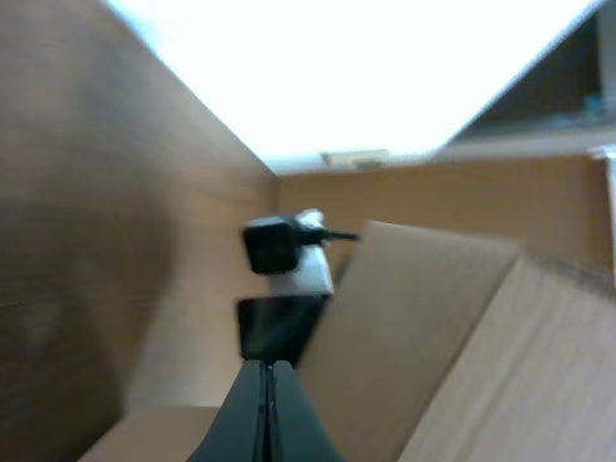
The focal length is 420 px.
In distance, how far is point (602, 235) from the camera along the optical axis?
3.356ft

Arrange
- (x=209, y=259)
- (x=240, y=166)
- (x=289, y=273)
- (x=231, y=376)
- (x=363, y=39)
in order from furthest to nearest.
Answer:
(x=240, y=166)
(x=231, y=376)
(x=209, y=259)
(x=363, y=39)
(x=289, y=273)

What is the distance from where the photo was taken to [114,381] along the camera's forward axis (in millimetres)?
260

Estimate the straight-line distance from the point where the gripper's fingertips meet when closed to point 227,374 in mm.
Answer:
448

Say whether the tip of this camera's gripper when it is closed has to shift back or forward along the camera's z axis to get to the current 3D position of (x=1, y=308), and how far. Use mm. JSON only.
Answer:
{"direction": "forward", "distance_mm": 79}

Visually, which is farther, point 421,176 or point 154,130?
point 421,176

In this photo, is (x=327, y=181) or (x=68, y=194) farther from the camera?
(x=327, y=181)

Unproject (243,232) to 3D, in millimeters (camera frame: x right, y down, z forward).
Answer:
(-51, 1, 322)

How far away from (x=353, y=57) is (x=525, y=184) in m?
0.77

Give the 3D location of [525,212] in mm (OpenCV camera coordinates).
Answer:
(510, -44, 1027)

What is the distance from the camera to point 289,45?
38.2 centimetres

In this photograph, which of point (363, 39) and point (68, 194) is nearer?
point (68, 194)

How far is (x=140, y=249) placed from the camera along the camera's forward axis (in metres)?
0.31

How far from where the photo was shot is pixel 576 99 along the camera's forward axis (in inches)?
37.76

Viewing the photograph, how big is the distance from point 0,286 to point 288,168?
0.82 m

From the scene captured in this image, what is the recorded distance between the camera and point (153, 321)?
320 mm

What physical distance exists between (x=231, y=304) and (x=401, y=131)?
0.41 m

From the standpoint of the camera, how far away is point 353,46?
395 millimetres

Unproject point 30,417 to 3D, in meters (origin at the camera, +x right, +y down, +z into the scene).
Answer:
(-0.133, 0.089, 0.186)

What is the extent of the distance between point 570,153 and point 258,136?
77.7cm

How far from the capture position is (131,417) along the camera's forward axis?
0.879ft

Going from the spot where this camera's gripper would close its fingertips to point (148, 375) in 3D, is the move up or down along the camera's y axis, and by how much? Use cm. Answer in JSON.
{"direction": "down", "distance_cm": 7.6}

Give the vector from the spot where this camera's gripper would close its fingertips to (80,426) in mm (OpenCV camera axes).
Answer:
(-119, 76, 127)

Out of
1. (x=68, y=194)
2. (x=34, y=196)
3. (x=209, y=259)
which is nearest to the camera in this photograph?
(x=34, y=196)

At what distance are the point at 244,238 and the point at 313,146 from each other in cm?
49.6

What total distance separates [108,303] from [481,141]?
93.6 cm

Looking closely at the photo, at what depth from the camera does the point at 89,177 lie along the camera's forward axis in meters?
0.25
